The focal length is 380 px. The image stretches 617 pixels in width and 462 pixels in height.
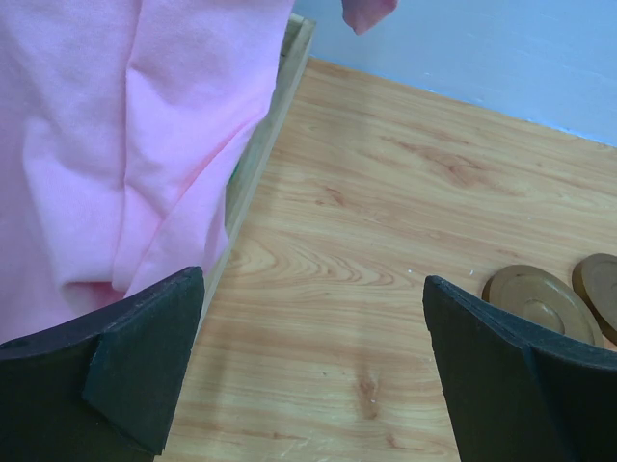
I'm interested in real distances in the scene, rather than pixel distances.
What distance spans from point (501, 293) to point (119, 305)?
31.8cm

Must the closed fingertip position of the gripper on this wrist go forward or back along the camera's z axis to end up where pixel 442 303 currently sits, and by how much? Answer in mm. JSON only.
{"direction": "back", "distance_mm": 22}

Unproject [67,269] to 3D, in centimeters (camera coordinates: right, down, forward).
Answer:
(-12.3, 1.8, 18.6)

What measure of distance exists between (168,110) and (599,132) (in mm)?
619

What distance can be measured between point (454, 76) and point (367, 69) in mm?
118

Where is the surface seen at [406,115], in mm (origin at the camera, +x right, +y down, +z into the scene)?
(116, -150, 475)

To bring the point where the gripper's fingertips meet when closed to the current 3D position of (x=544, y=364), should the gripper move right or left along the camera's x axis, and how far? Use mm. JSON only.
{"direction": "right", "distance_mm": 45}

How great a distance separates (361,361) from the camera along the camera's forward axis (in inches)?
10.76

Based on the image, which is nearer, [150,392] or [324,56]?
[150,392]

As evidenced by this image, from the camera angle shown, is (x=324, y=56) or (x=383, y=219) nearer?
(x=383, y=219)

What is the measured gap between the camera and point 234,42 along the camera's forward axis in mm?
182

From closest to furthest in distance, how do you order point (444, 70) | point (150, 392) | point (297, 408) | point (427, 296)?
point (150, 392) < point (427, 296) < point (297, 408) < point (444, 70)

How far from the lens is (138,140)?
0.181 m

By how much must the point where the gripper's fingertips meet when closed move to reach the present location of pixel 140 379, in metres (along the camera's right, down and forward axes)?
(-0.045, 0.019, -0.052)

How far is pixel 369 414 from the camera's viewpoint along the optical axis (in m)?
0.253

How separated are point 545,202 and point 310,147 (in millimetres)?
285

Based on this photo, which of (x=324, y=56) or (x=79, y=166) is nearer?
(x=79, y=166)

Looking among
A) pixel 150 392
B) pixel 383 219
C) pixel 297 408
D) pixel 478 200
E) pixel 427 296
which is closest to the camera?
pixel 150 392

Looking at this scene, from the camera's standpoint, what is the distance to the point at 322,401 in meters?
0.250

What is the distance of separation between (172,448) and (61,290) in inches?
4.29

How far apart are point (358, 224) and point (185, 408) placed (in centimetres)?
20.6

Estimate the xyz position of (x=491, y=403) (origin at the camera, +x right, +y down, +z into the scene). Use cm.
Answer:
(4.3, 4.2, 9.1)

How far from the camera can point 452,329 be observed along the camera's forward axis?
4.61 inches

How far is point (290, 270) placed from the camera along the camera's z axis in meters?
0.304

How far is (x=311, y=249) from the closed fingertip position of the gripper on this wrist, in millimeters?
172

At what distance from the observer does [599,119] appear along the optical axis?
1.754 feet

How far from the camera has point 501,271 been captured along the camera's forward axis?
0.344 m
